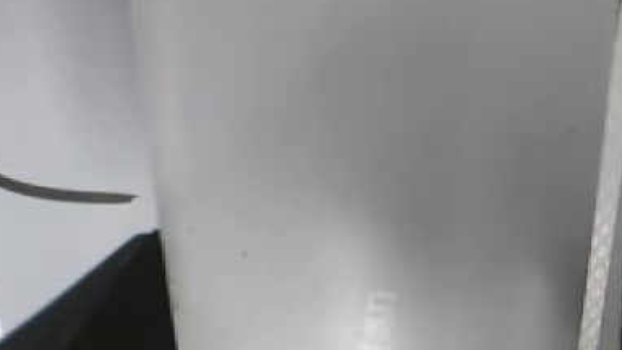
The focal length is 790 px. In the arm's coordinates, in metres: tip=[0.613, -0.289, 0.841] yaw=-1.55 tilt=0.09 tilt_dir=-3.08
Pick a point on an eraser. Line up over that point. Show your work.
Eraser: at (371, 164)
Where the gripper would land: (399, 283)
Offset right in the image ≈ -0.004 m
Offset up in the image ≈ 0.024 m
Image right, in the arm's axes = (cos(yaw), sin(yaw)) = (cos(-1.55), sin(-1.55)) = (0.021, -1.000)
Image up, in the arm's axes = (-sin(yaw), cos(yaw)) = (1.000, 0.021)
Move = offset right × image right + offset up × image up = -0.004 × (0.021, -1.000) + 0.024 × (1.000, 0.021) = (0.024, 0.005) m
New position = tip + move = (0.613, -0.289) + (0.024, 0.005) = (0.637, -0.284) m
Length of the move = √(0.024² + 0.005²) = 0.025 m
Lined up already (within 0.02 m)? 0.025 ≥ 0.02, so no
